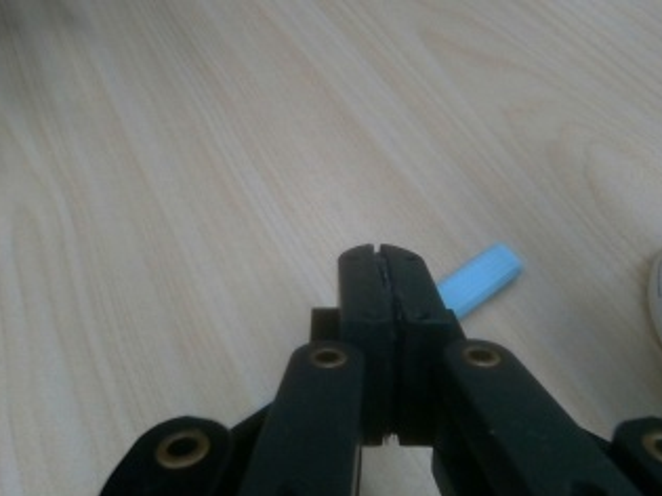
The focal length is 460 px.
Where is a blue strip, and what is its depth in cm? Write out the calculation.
Pixel: (484, 276)
Edges: (468, 262), (492, 294)
Size in pixels = sqrt((492 - 468)^2 + (294 - 262)^2) = 40 px
Real size: about 1.2 cm
Distance from the camera = focal length * real size / size in pixels = 460 * 1.2 / 40 = 13.8 cm
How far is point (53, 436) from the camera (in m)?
0.12
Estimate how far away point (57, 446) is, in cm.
12.3
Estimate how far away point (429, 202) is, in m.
0.16
